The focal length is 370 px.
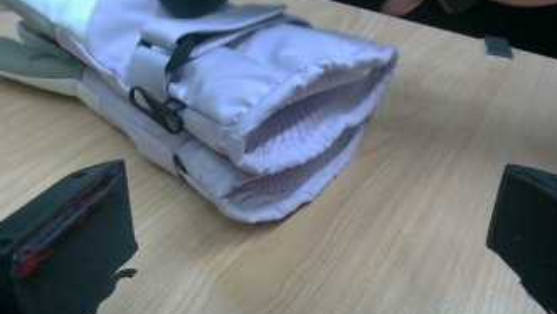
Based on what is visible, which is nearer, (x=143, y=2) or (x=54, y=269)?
(x=54, y=269)

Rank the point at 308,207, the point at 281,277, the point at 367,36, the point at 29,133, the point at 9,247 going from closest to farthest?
the point at 9,247
the point at 281,277
the point at 308,207
the point at 29,133
the point at 367,36

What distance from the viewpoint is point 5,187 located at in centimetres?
16.9

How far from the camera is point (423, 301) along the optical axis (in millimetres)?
135

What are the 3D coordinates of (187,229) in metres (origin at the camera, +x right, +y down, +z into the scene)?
(-0.039, 0.031, 0.155)

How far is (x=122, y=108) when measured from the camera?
0.188 meters

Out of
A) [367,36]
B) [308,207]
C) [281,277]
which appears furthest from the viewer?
[367,36]

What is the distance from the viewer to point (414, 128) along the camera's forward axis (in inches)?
8.95

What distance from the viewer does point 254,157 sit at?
0.453ft

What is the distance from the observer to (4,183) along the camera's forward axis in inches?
6.68

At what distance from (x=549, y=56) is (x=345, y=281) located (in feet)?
1.087

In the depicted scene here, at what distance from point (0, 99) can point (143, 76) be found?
135mm

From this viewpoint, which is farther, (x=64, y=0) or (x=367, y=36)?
(x=367, y=36)

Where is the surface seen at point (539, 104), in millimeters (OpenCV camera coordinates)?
(186, -37, 260)

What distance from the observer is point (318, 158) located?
176 millimetres

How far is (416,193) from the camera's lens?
181mm

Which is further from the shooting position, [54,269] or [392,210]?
[392,210]

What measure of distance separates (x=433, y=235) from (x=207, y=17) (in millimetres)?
142

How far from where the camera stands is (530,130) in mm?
233

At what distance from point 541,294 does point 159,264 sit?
0.399 ft

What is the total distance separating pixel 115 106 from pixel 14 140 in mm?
61

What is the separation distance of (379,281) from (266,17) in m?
0.130

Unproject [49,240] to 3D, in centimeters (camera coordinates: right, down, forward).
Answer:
(-3.8, 1.4, 5.9)
